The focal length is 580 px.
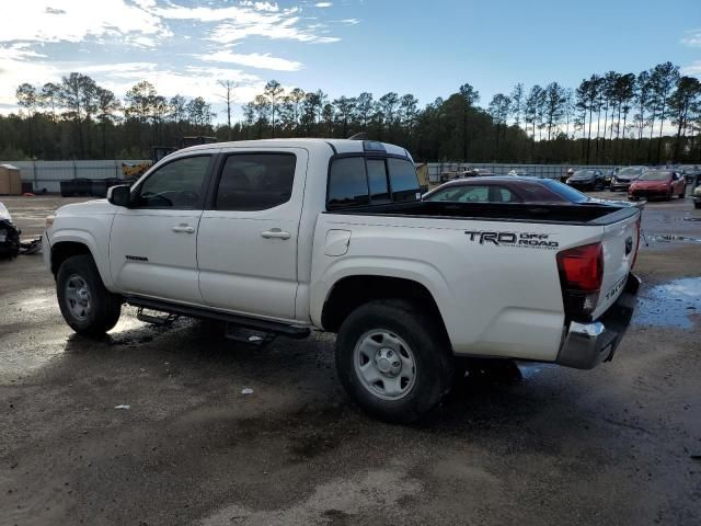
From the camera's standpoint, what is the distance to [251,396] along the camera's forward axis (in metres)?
4.70

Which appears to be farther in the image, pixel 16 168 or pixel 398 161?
pixel 16 168

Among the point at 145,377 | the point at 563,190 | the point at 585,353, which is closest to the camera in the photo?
the point at 585,353

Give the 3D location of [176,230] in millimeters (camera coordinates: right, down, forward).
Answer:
(-1529, -285, 5113)

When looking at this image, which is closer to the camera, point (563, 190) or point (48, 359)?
point (48, 359)

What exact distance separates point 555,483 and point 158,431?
8.59 ft

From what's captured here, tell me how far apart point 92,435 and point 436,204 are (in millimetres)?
3589

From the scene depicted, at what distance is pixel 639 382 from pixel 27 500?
4588 millimetres

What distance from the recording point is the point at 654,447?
3.79 meters

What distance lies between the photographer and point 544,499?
10.5 feet

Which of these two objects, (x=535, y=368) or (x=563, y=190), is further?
(x=563, y=190)

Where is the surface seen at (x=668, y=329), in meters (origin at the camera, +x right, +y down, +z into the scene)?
(3.59, 0.75, 6.56)

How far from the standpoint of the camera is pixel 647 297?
26.7ft

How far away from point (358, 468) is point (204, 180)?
9.33 feet

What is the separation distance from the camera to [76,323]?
20.4 feet

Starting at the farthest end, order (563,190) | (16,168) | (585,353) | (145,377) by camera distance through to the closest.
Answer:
1. (16,168)
2. (563,190)
3. (145,377)
4. (585,353)

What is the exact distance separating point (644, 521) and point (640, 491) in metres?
0.30

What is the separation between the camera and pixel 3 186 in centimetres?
3950

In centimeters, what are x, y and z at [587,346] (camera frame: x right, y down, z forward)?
(138, 49, 337)

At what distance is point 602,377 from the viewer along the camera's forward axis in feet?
16.6

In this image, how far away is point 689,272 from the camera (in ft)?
32.9

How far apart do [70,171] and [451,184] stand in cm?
4170

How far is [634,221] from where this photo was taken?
171 inches
